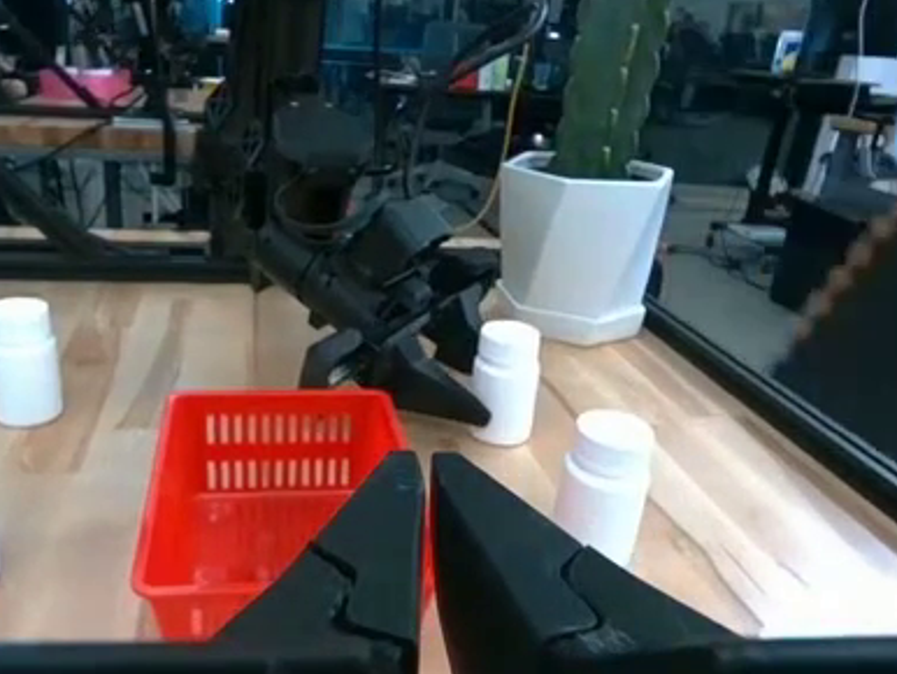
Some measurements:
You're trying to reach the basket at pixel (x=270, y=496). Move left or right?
left
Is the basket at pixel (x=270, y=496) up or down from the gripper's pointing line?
down
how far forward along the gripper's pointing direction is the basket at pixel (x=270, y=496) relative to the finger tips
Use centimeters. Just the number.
25.5
